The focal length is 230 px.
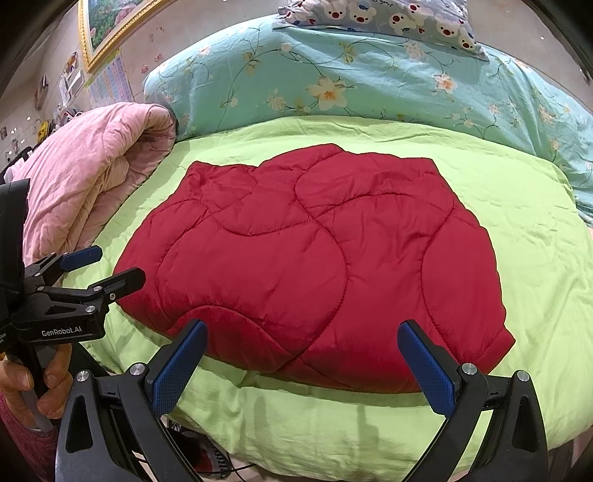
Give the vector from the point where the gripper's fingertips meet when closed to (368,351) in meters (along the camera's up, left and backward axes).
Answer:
(-0.029, -0.045, -0.011)

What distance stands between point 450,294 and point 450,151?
45.9 centimetres

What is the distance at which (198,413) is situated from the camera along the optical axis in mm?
188

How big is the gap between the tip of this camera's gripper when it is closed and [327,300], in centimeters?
3.5

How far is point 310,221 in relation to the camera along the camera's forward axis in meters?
0.20

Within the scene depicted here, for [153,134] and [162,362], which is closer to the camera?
[162,362]

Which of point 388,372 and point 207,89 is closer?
point 388,372

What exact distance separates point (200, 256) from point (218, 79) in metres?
0.59

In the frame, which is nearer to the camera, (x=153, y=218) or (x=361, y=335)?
(x=361, y=335)

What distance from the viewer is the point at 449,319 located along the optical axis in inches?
5.37

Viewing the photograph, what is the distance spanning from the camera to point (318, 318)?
6.09 inches

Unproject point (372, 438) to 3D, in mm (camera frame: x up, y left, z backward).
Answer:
(-156, -61, -140)

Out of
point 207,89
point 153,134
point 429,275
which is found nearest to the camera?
point 429,275

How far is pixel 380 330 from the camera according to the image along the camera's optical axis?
5.61 inches

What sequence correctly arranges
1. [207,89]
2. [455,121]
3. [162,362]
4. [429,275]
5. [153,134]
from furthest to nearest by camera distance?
[153,134]
[207,89]
[455,121]
[429,275]
[162,362]

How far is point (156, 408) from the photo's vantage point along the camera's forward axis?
5.4 centimetres

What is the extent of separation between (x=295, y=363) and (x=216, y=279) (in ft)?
0.31

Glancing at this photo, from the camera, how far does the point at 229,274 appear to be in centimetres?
18.3

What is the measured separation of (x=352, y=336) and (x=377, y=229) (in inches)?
3.58

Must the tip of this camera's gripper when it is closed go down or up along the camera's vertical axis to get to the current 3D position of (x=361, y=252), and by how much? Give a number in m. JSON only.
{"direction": "up", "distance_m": 0.037}

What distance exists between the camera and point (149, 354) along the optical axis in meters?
0.23

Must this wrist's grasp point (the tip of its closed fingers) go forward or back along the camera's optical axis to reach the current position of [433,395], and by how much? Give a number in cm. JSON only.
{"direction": "back", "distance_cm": 6.2}

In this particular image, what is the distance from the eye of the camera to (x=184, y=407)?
0.638 ft

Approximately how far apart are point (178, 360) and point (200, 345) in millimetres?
23

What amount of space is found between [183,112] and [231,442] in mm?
841

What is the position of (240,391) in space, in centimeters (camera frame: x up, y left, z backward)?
(-14.4, 6.3, -20.3)

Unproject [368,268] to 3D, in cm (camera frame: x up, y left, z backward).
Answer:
(-1.1, -5.1, -16.7)
